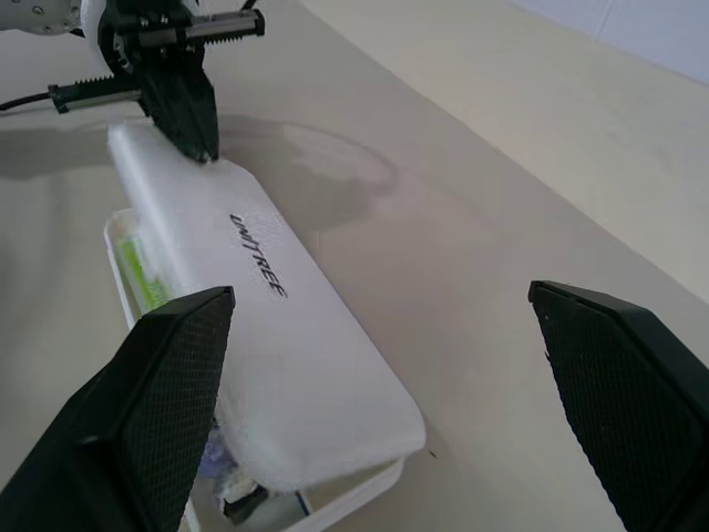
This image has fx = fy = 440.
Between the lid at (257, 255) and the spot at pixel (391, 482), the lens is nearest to the spot at pixel (391, 482).
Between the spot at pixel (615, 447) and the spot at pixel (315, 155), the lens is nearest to the spot at pixel (615, 447).
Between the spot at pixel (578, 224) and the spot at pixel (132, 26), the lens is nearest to the spot at pixel (132, 26).
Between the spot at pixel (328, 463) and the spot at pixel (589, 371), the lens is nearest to the spot at pixel (589, 371).
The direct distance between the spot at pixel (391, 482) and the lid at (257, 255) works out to 11.6cm.
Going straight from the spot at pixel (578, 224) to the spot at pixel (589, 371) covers 27.8cm.
